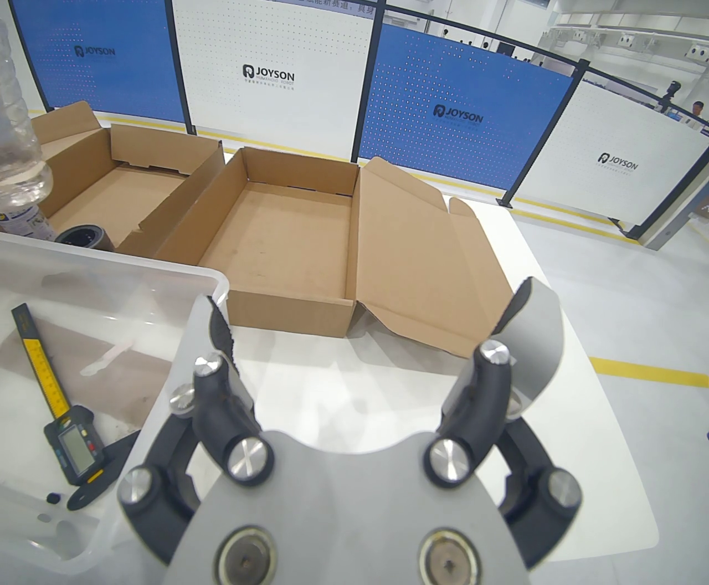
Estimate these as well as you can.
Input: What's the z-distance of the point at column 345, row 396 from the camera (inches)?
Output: 10.7 in
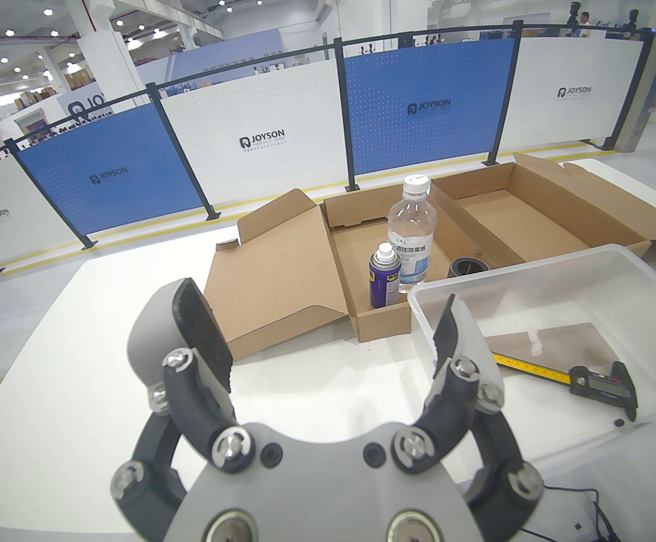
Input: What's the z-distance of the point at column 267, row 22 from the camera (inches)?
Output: 90.1 in
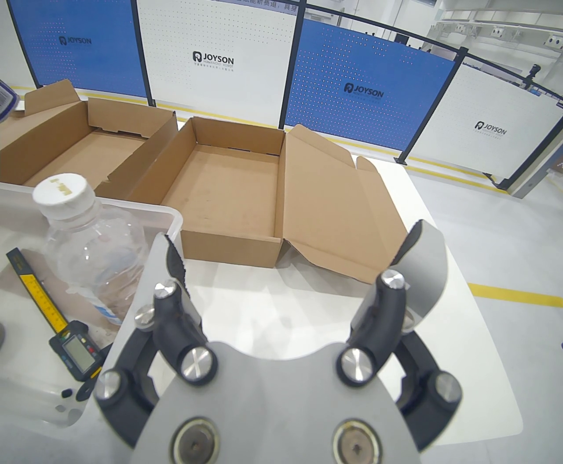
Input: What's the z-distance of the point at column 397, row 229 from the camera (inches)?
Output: 16.3 in
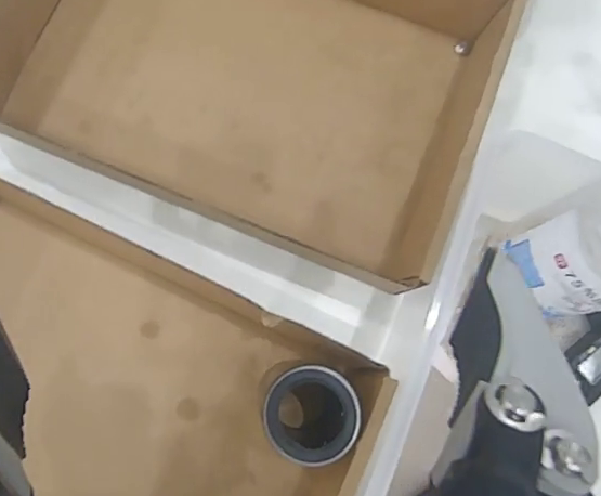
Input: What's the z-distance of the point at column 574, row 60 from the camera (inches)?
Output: 16.3 in
